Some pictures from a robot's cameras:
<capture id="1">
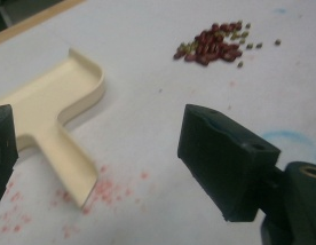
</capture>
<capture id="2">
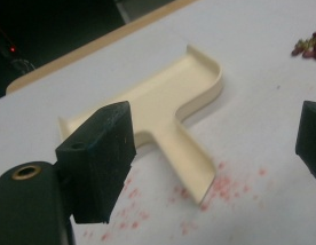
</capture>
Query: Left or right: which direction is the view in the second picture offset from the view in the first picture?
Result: Left
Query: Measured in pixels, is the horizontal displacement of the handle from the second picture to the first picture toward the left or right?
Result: Left
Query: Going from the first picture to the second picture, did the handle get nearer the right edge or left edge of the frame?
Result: Right edge
